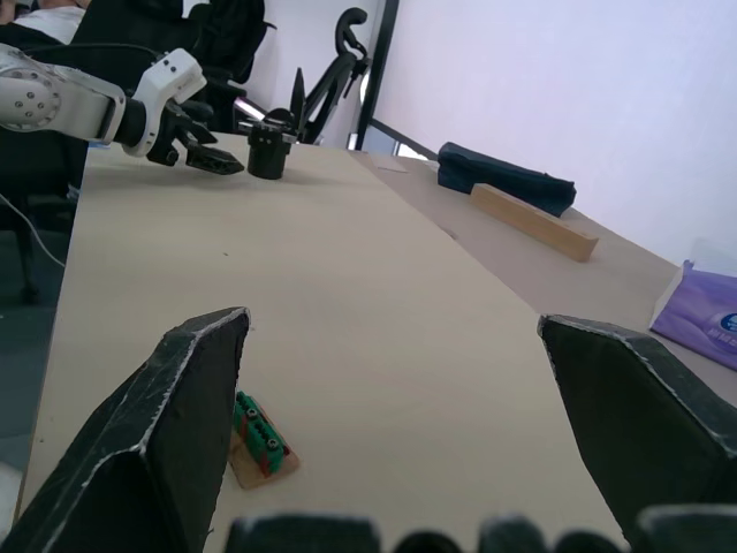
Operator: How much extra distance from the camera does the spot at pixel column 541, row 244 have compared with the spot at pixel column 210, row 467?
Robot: 56 cm
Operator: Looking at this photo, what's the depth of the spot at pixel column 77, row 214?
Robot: 38 cm
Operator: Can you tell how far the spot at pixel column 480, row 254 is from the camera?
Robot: 54 cm
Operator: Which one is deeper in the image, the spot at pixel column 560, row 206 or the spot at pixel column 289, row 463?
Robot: the spot at pixel column 560, row 206
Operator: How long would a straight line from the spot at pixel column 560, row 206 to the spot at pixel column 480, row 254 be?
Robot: 32 cm
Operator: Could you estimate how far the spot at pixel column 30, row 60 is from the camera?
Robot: 40 cm
